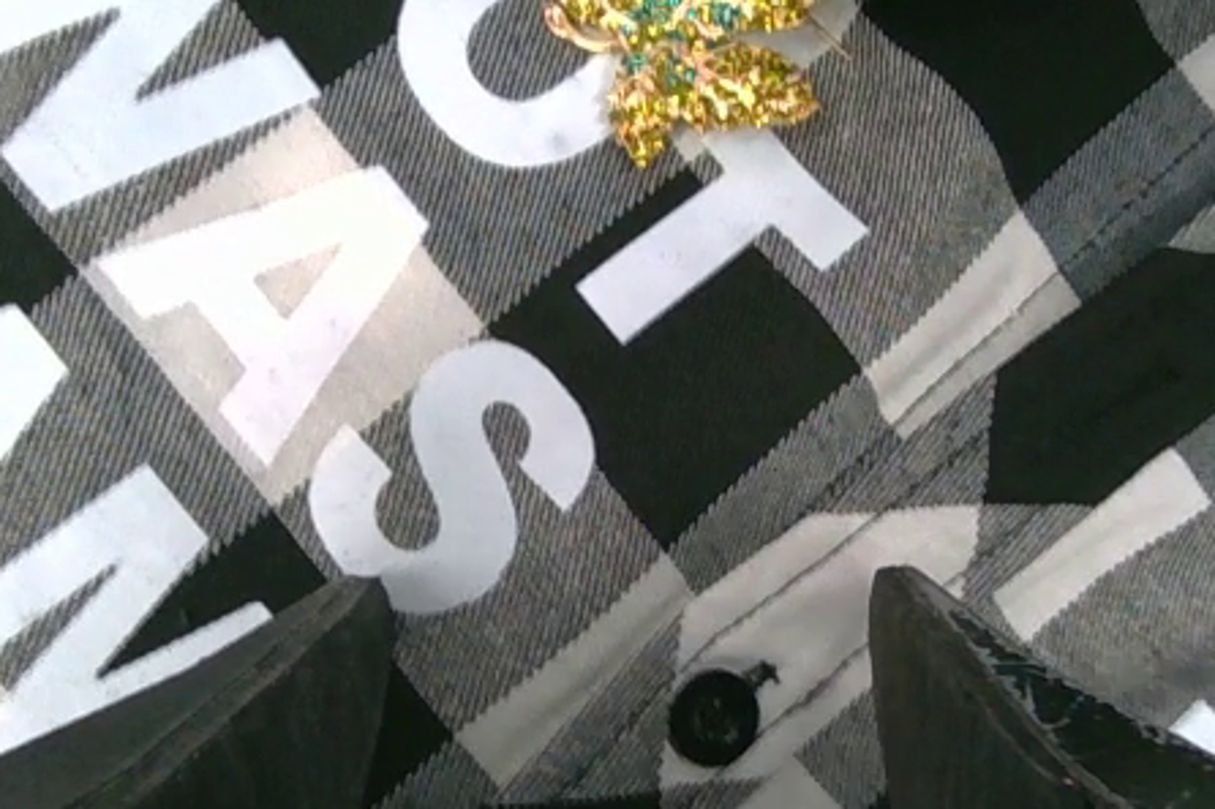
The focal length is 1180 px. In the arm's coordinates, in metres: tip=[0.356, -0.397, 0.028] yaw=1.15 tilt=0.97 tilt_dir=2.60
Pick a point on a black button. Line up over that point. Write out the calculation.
Black button: pixel (717, 715)
Spot straight below the gripper: (622, 594)
Gap right in the image: about 0.013 m
Gap up in the image: about -0.016 m
Image right, in the arm's axes = (cos(yaw), sin(yaw)) = (cos(1.15), sin(1.15)) = (0.408, 0.913)
Image up, in the arm's axes = (-sin(yaw), cos(yaw)) = (-0.913, 0.408)
Move = gap right * image right + gap up * image up = 0.013 * (0.408, 0.913) + (-0.016) * (-0.913, 0.408) = (0.020, 0.005) m
Target = tip + move = (0.356, -0.397) + (0.020, 0.005) = (0.376, -0.392) m
Length of the move = sqrt(0.020^2 + 0.005^2) = 0.021 m
Lined up before the move (within 0.02 m)? 0.021 >= 0.02, so no
